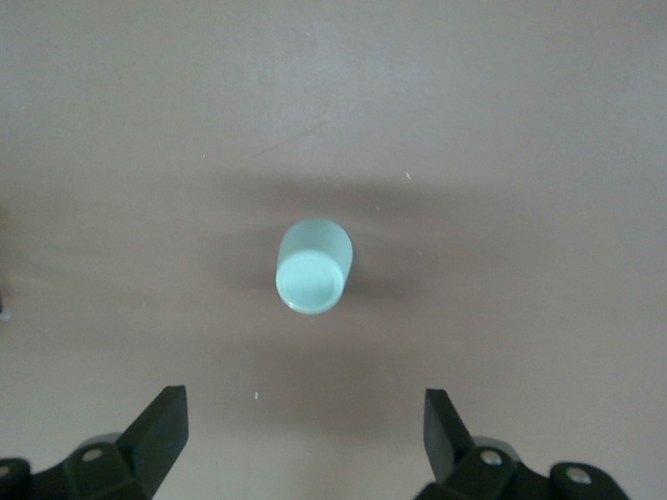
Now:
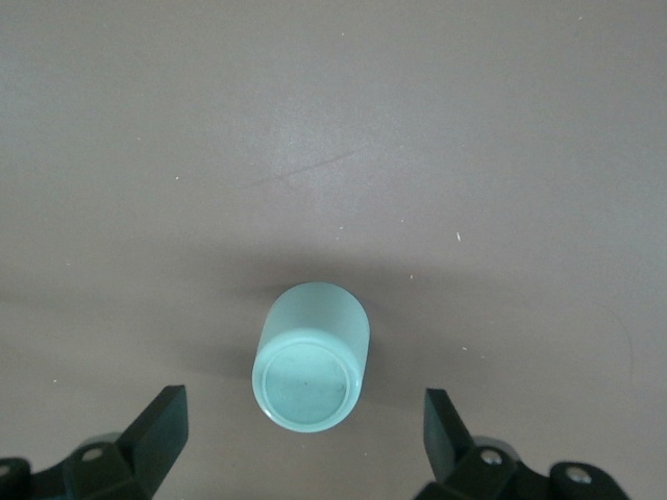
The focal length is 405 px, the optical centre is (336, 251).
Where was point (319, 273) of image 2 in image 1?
[315, 212]
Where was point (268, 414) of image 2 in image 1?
[287, 302]
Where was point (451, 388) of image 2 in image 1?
[412, 284]
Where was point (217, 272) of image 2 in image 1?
[244, 217]
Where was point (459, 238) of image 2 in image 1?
[411, 180]
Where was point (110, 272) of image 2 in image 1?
[170, 222]
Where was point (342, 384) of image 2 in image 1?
[331, 281]
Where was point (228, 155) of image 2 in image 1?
[243, 133]
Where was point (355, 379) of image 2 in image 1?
[340, 278]
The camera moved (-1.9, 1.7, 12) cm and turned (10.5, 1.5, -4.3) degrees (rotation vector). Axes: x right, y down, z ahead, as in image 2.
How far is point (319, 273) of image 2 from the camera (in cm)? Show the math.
Match in image 1: (315, 212)
Lens distortion: small
Corrected for the turn = (315, 212) rotated by (-10.5, -1.5, 4.3) degrees = (305, 284)
Parallax in x = 305 − 319 = -14 px
Pixels from centre = 305 − 336 = -31 px
Depth = (focal length × move right − pixels from centre × move ahead) / parallax = (405 × (-1.9) − (-31) × 12) / (-14) = (-769.5 − (-372)) / (-14) = -397.5 / (-14) = 28.4 cm
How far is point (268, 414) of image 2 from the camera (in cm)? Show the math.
Match in image 1: (287, 302)
Lens distortion: small
Corrected for the turn = (287, 302) rotated by (-10.5, -1.5, 4.3) degrees = (267, 376)
Parallax in y = 376 − 414 = -38 px
Pixels from centre = 376 − 251 = 125 px
Depth = (focal length × move down − pixels from centre × move ahead) / parallax = (405 × 1.7 − 125 × 12) / (-38) = (688.5 − 1500) / (-38) = -811.5 / (-38) = 21.4 cm
